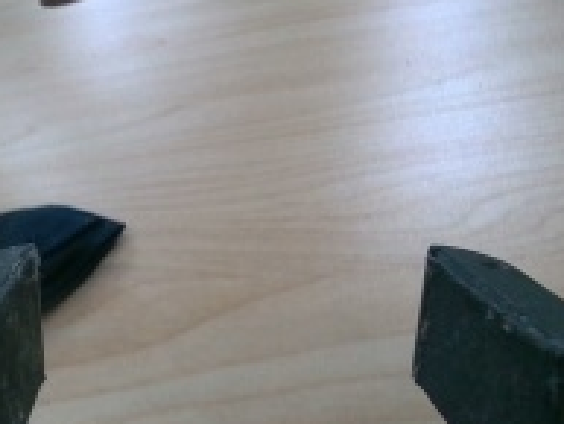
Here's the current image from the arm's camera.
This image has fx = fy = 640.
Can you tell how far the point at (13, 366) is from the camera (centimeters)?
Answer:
Roughly 8 cm.
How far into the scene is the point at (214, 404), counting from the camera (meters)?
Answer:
Roughly 0.15 m.
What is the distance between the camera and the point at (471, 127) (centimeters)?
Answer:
Roughly 21 cm.
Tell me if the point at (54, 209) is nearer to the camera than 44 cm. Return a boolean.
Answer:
True
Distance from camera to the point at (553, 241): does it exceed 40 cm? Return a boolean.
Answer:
False
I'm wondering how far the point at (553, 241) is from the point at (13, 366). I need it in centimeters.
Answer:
Roughly 14 cm.
